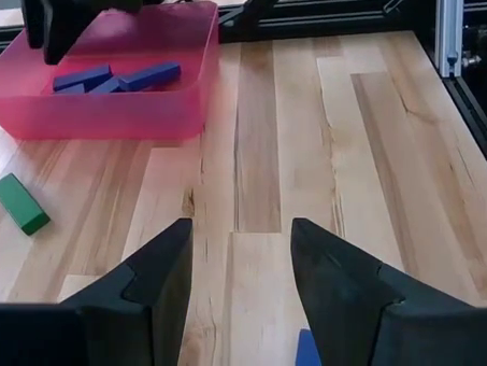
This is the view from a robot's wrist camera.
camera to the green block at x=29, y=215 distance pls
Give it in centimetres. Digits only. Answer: 31.6
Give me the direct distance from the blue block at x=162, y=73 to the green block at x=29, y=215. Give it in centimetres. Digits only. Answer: 23.4
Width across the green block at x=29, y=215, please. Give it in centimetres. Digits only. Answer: 2.4
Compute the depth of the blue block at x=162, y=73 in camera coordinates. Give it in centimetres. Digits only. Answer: 44.4
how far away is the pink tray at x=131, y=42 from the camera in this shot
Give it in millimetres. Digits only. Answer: 494
